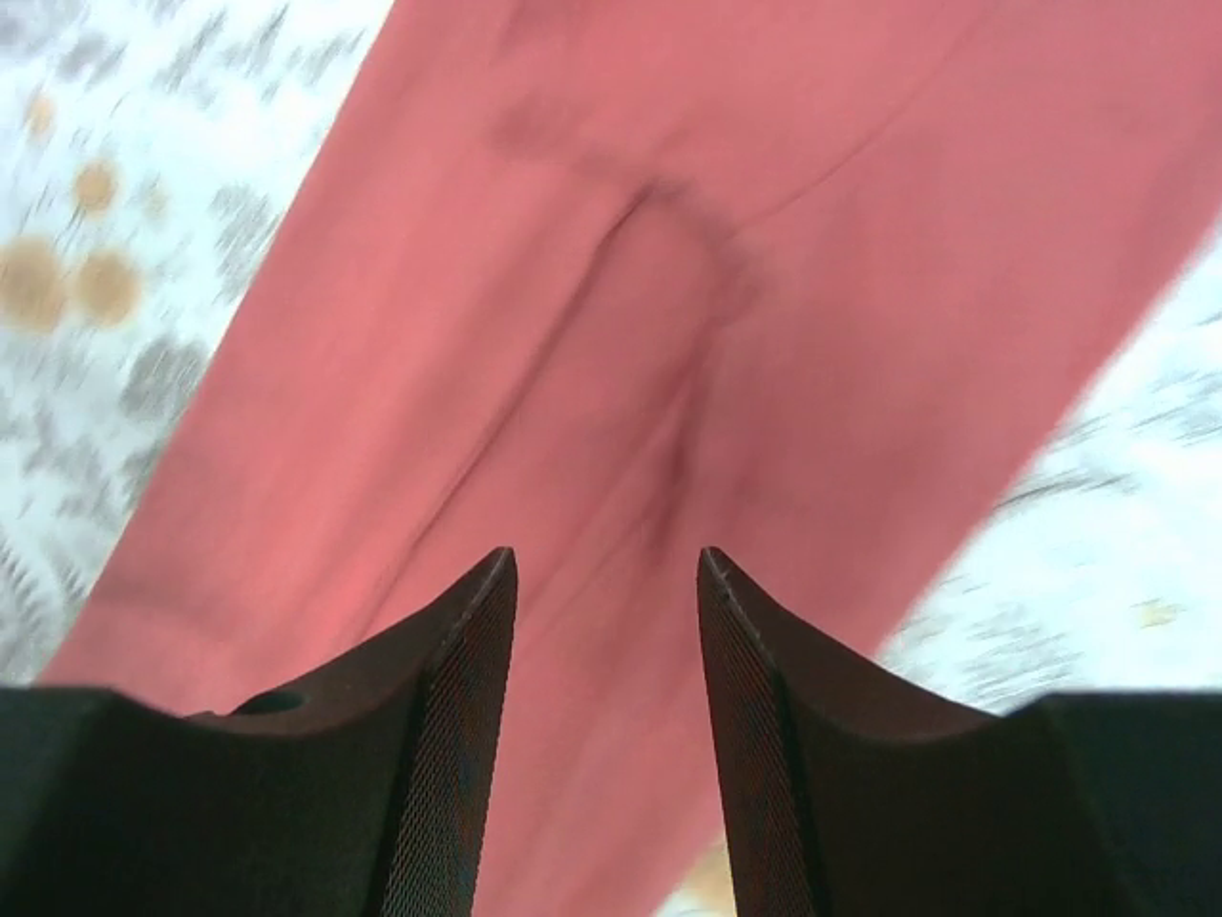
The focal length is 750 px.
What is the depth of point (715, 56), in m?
0.234
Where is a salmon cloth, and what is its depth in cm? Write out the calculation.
Location: (634, 281)
Endpoints: (313, 167), (971, 524)
Span in pixels = √((971 − 313)² + (524 − 167)²) = 749 px
True span ≈ 25.9 cm
Distance = focal length × true span ÷ span in pixels = 750 × 25.9 ÷ 749 = 25.9 cm
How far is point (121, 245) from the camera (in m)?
0.297
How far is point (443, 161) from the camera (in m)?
0.260
